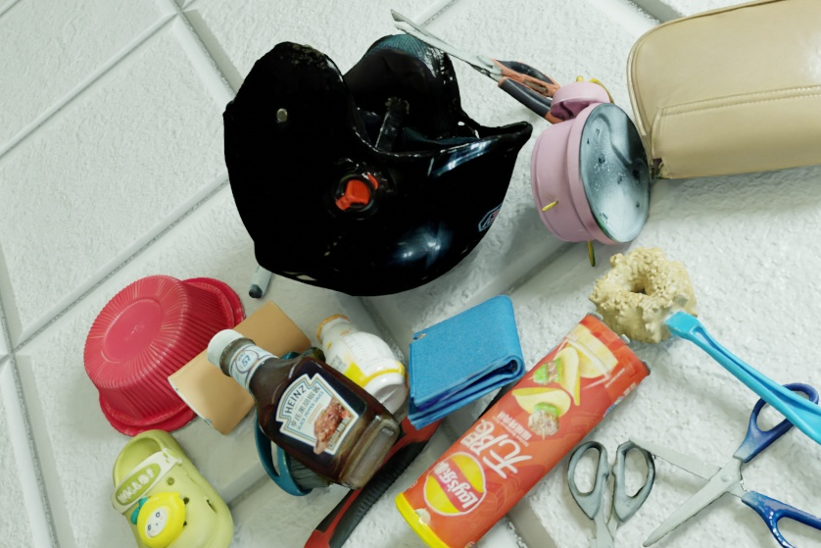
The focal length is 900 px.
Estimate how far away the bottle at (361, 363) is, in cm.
81.0
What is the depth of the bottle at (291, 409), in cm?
76.1
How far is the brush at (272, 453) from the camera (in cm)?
81.4
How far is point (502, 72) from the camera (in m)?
0.821
